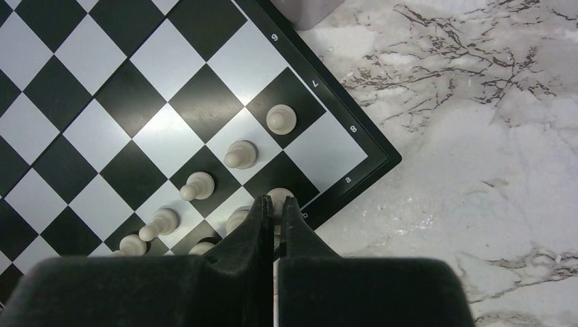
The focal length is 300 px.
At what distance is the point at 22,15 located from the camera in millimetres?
165

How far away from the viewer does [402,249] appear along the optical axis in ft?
0.601

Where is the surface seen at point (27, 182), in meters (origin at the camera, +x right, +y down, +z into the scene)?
(-0.165, 0.011, 0.184)

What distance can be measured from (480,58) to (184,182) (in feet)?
0.591

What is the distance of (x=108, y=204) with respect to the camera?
180 millimetres

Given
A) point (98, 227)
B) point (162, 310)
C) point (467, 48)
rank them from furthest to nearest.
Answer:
point (98, 227) > point (467, 48) > point (162, 310)

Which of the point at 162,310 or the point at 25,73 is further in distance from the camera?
the point at 25,73

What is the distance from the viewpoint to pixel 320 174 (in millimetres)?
164

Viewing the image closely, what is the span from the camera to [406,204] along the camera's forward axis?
178mm

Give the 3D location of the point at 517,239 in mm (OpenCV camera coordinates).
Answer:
(136, 44, 175)

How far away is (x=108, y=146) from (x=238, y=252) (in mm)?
137

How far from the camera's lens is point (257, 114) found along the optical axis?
16.2cm

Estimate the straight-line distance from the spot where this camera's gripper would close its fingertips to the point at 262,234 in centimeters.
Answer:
5.5

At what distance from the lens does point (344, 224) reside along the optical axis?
0.184 metres

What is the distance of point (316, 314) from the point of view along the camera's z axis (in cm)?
3.0

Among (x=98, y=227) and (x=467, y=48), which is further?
(x=98, y=227)

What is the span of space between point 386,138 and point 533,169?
3.52 inches

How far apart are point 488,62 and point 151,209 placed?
0.210 metres

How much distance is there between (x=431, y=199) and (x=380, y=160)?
0.150ft

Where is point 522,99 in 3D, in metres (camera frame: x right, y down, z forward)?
(0.128, -0.037, 0.161)

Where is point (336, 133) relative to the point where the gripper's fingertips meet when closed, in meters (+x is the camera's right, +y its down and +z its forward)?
(0.030, -0.036, 0.010)

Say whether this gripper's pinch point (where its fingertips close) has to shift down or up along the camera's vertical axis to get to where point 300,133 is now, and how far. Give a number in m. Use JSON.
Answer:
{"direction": "up", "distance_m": 0.036}

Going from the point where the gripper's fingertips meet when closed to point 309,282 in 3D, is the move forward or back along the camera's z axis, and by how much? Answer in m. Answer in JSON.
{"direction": "back", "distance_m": 0.117}

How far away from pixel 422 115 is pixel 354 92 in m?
0.041

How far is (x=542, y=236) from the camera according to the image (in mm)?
173

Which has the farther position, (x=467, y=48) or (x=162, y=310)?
(x=467, y=48)

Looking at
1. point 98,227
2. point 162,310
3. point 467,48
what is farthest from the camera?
point 98,227
